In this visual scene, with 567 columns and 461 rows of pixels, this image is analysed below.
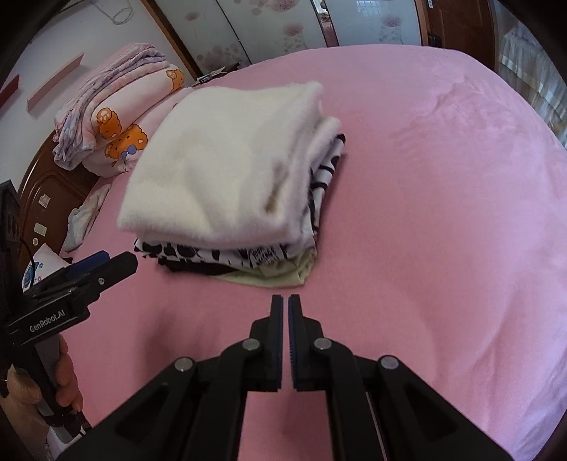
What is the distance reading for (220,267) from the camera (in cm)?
30.1

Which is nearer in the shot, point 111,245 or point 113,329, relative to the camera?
point 113,329

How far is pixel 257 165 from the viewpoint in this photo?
0.193 m

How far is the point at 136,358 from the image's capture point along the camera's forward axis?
28.9 centimetres

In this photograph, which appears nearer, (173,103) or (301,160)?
(301,160)

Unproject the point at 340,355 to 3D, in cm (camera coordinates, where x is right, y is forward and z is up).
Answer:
(2.0, 6.9, -4.0)

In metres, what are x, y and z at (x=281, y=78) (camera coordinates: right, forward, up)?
(-0.009, 0.641, 0.623)

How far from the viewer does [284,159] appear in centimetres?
18.6

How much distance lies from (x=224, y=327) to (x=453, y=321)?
0.282m

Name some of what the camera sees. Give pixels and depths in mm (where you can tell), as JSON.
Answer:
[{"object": "wooden headboard", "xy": [46, 184]}, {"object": "pink bed", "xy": [443, 213], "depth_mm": 230}, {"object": "folded cream fleece garment", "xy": [219, 167], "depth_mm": 222}, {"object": "folded bear-print quilt", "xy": [117, 117], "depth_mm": 573}, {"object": "black-and-white printed cloth", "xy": [198, 254], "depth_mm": 265}]

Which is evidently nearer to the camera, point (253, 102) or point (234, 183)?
point (234, 183)

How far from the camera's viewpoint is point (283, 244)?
0.712 ft

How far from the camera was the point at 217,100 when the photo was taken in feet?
0.971

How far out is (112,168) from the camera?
2.660 ft

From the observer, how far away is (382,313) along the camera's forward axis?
0.685ft

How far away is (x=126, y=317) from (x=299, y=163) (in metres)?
0.432

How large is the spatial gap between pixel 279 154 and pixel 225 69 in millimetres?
1874

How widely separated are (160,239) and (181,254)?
1.48 inches
